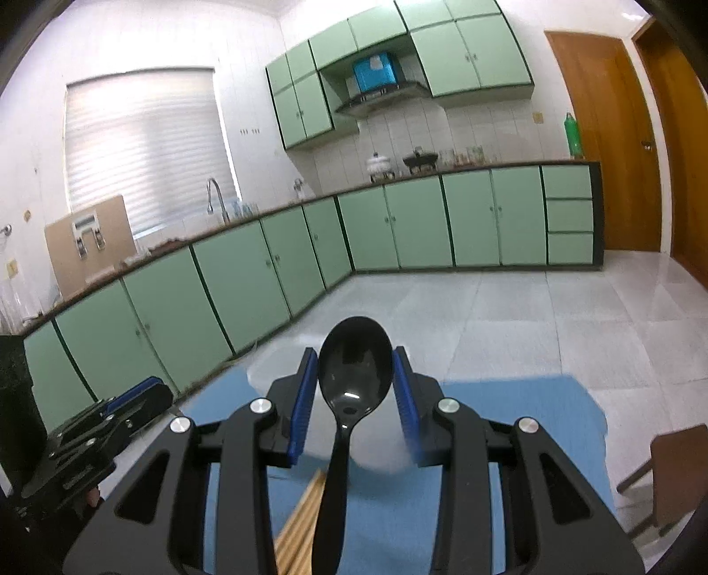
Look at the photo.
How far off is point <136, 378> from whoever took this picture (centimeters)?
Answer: Somewhere near 98 centimeters.
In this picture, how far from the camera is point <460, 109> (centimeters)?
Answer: I'd estimate 182 centimeters.
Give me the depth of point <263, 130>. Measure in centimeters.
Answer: It's roughly 219 centimeters from the lens.
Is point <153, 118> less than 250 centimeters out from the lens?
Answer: yes
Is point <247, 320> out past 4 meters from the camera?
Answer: no
